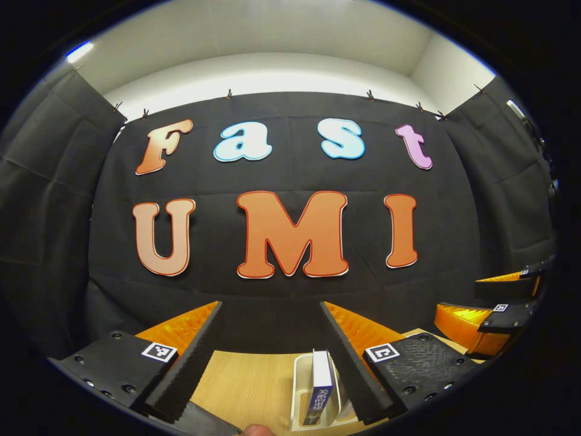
> Estimate how far from the lens the spot at (431, 194) is.
[1] 71.2 cm
[2] 39.8 cm
[3] 22.2 cm
[4] 127.5 cm
1
> What's the depth of the spot at (416, 265) in this frame?
[1] 133.0 cm
[2] 63.8 cm
2
> Between the spot at (258, 270) and the spot at (330, 115), which is further from where the shot was taken?
[1] the spot at (330, 115)
[2] the spot at (258, 270)
1
> Camera-to-spot at (416, 120) range?
[1] 32.6 cm
[2] 20.8 cm
[3] 51.2 cm
[4] 80.3 cm
4
